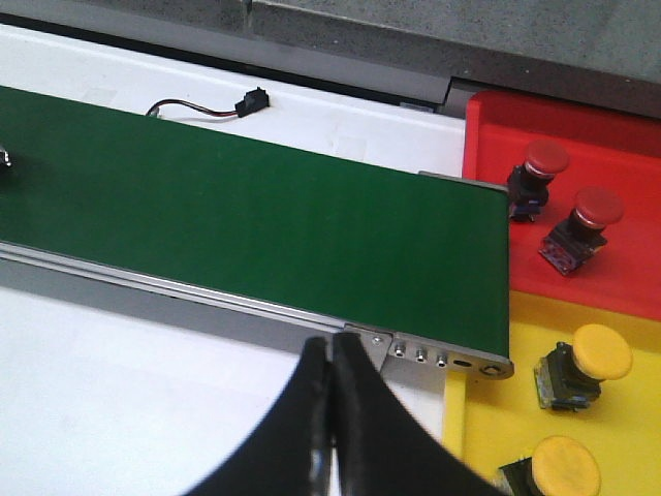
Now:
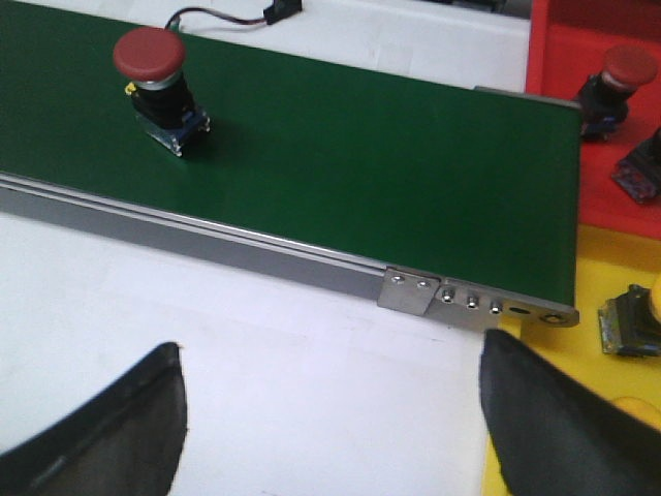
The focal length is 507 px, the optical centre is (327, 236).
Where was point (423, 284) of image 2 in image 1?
[378, 340]
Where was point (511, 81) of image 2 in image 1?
[451, 167]
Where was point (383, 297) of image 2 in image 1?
hidden
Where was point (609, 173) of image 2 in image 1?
[537, 248]
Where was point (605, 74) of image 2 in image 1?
[528, 165]
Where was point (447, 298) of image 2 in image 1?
[399, 352]
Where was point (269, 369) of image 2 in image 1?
[232, 429]
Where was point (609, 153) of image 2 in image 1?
[535, 231]
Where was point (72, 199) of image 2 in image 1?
[51, 264]
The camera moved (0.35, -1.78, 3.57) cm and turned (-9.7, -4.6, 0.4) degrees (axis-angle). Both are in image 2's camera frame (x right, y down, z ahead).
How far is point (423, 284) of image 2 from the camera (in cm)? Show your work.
In image 1: (378, 340)
Lens distortion: small
With the camera's turn undone = (378, 340) rotated by (9.7, 4.6, -0.4) degrees = (419, 253)
Disparity in y = 253 − 284 = -31 px
Pixels from centre = 253 − 236 = 17 px
Depth = (focal length × move down − pixels from centre × move ahead) / disparity = (507 × (-1.78) − 17 × 3.57) / (-31) = (-902.46 − 60.69) / (-31) = -963.15 / (-31) = 31.1 cm
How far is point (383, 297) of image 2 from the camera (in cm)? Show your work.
In image 1: hidden, so can't triangulate
Depth ≈ 34.4 cm
